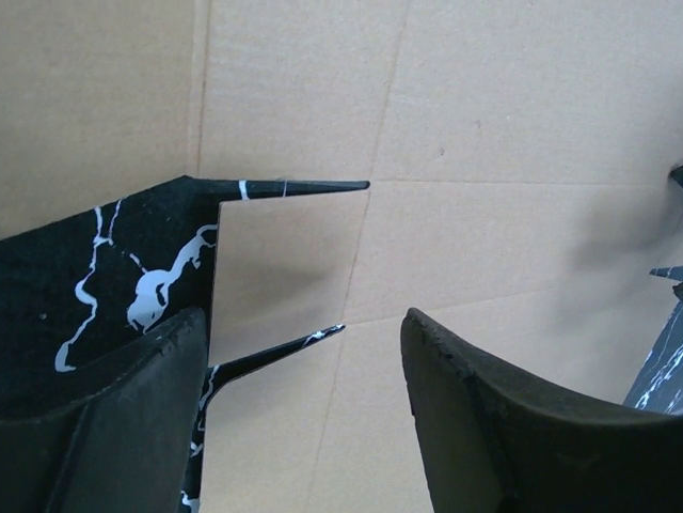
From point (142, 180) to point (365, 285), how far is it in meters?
0.093

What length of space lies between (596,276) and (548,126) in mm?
127

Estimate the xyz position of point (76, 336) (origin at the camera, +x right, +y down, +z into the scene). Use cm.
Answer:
(-7.7, 2.3, 12.7)

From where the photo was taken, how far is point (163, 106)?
0.114m

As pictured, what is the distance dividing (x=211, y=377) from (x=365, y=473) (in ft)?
0.407

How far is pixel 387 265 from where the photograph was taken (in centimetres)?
18.3

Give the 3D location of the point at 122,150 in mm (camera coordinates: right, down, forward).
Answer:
(-56, -27, 113)

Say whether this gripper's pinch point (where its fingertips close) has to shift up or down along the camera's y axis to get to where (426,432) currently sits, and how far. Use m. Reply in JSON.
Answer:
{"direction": "down", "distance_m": 0.024}

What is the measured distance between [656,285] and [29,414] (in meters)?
0.391

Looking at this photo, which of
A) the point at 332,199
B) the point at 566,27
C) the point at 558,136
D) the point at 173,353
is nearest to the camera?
the point at 173,353

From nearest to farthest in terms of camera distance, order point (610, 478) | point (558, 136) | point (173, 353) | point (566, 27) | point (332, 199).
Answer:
1. point (610, 478)
2. point (173, 353)
3. point (332, 199)
4. point (566, 27)
5. point (558, 136)

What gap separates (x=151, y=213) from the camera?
12.4 cm

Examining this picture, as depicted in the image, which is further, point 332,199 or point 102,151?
point 332,199

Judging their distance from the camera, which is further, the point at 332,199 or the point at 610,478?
the point at 332,199

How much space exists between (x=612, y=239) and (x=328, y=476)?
206 mm

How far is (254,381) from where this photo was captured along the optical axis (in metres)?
0.170

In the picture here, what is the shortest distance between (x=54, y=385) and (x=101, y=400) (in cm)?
1.6

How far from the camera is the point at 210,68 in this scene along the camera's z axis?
0.116 metres

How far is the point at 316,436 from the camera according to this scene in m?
0.207

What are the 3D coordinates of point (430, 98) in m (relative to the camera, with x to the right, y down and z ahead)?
(0.030, -0.053, 0.158)

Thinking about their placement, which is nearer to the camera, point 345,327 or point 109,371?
point 109,371

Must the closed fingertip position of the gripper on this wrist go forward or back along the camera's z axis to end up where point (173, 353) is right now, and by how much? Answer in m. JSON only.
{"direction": "back", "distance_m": 0.040}

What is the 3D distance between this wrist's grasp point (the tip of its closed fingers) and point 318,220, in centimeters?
3.2

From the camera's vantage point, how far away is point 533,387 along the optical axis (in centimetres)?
8.5

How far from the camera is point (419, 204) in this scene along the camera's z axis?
0.585ft

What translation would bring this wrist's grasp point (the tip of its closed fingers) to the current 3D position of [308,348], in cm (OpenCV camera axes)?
(0.0, 1.7, 3.0)

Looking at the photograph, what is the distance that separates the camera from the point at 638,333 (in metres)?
0.368
